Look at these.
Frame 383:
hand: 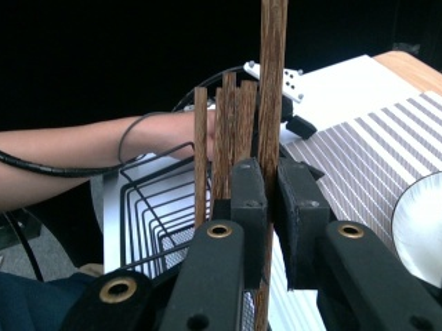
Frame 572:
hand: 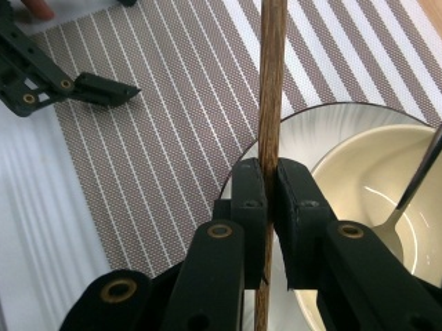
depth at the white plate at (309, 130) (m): 0.201
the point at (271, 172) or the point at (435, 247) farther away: point at (435, 247)
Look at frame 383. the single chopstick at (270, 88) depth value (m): 0.090
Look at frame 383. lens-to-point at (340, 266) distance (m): 0.060
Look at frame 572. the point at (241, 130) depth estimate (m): 0.223
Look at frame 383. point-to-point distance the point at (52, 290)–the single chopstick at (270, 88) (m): 0.362
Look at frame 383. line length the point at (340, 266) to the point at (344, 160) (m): 0.359
